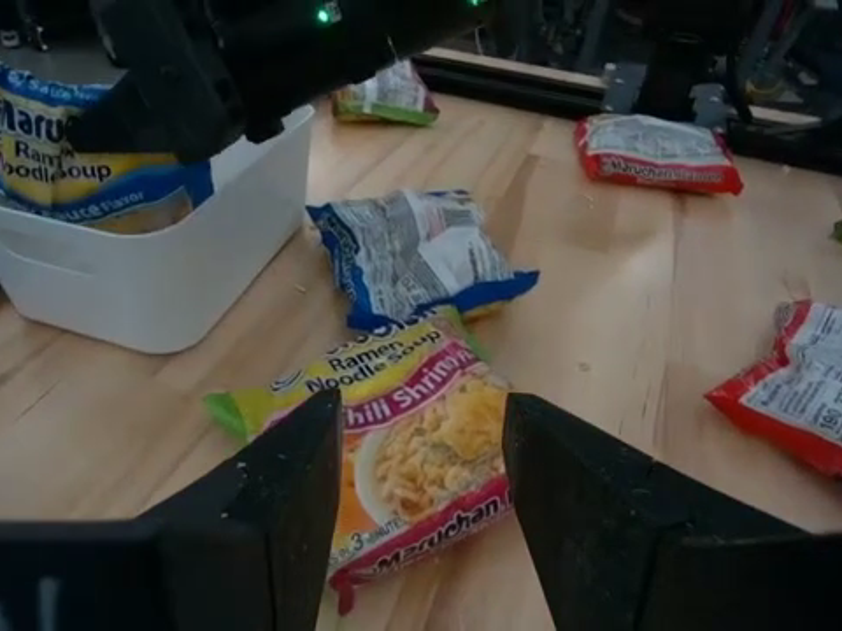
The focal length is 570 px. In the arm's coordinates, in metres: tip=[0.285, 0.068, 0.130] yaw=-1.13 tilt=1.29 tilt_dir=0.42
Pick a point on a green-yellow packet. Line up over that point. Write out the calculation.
Green-yellow packet: at (402, 446)
Going straight down, the gripper lands: below the picture
Error right in the picture ~ 0.005 m
Error up in the picture ~ 0.077 m
Picture right, in the arm's axes = (cos(yaw), sin(yaw)) = (cos(-1.13), sin(-1.13)) = (0.427, -0.904)
Picture up, in the arm's axes = (-sin(yaw), cos(yaw)) = (0.904, 0.427)
Move = error right * picture right + error up * picture up = 0.005 * (0.427, -0.904) + 0.077 * (0.904, 0.427) = (0.072, 0.028) m
Target = tip + move = (0.285, 0.068) + (0.072, 0.028) = (0.357, 0.096) m
Length of the move = sqrt(0.072**2 + 0.028**2) = 0.077 m
Lined up before the move (within 0.02 m)? 0.077 >= 0.02, so no
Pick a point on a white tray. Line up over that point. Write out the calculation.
White tray: at (132, 248)
Going straight down, the gripper lands: below the picture
Error right in the picture ~ -0.122 m
Error up in the picture ~ 0.156 m
Picture right, in the arm's axes = (cos(yaw), sin(yaw)) = (cos(-1.13), sin(-1.13)) = (0.427, -0.904)
Picture up, in the arm's axes = (-sin(yaw), cos(yaw)) = (0.904, 0.427)
Move = error right * picture right + error up * picture up = -0.122 * (0.427, -0.904) + 0.156 * (0.904, 0.427) = (0.089, 0.177) m
Target = tip + move = (0.285, 0.068) + (0.089, 0.177) = (0.374, 0.245) m
Length of the move = sqrt(0.089**2 + 0.177**2) = 0.198 m
Lined up before the move (within 0.02 m)? 0.198 >= 0.02, so no
